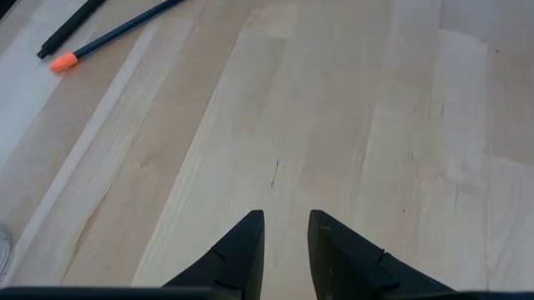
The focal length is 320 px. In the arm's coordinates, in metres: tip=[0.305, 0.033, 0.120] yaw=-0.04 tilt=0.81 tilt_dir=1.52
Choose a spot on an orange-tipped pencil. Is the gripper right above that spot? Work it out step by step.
Orange-tipped pencil: at (68, 60)
Going straight down, the gripper lands at: (271, 281)
Gap right in the picture ≈ -0.185 m
Gap up in the picture ≈ 0.194 m
Picture right, in the arm's axes = (cos(yaw), sin(yaw)) = (cos(-0.04), sin(-0.04)) = (0.999, -0.040)
Picture up, in the arm's axes = (-sin(yaw), cos(yaw)) = (0.040, 0.999)
Move = gap right * picture right + gap up * picture up = -0.185 * (0.999, -0.040) + 0.194 * (0.040, 0.999) = (-0.177, 0.201) m
New position = tip + move = (0.305, 0.033) + (-0.177, 0.201) = (0.128, 0.234) m
Distance to move = sqrt((-0.177)^2 + 0.201^2) = 0.268 m
Lined up (within 0.02 m)? 0.268 >= 0.02, so no
